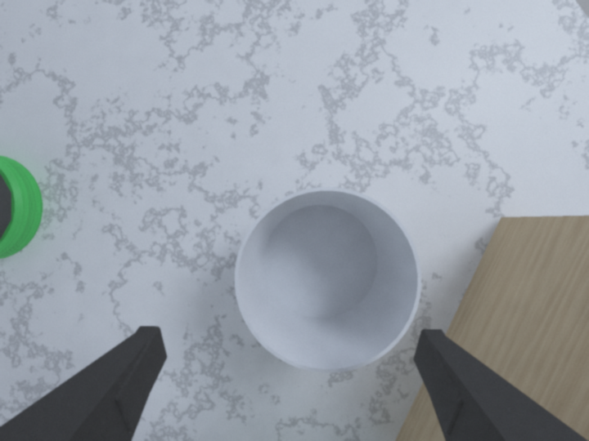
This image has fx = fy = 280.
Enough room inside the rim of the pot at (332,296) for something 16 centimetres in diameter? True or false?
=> false
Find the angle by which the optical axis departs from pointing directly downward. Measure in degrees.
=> 2°
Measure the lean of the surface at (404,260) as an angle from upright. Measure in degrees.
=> 3°
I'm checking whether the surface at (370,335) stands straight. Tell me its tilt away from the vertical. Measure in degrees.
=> 3°
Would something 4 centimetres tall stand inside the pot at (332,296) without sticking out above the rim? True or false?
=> true
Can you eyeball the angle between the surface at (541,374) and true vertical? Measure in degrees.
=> 0°
